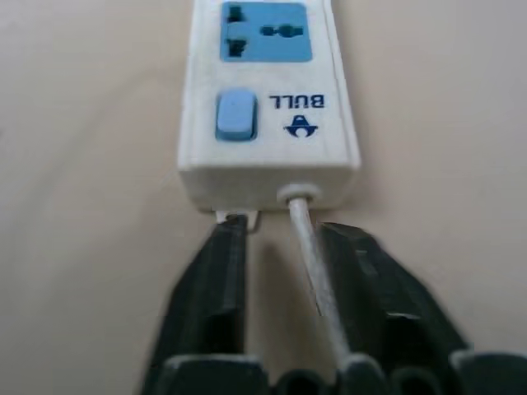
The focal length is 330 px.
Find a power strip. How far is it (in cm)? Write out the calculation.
Position in the image: (268, 99)
Opposite edges: (183, 106), (350, 106)
Size in pixels = 350 - 183 = 167 px
Physical size ≈ 5.8 cm
Distance = focal length * physical size / size in pixels = 330 * 5.8 / 167 = 11.5 cm
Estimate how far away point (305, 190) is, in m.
0.109
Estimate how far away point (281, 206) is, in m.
0.117
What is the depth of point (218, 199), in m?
0.114
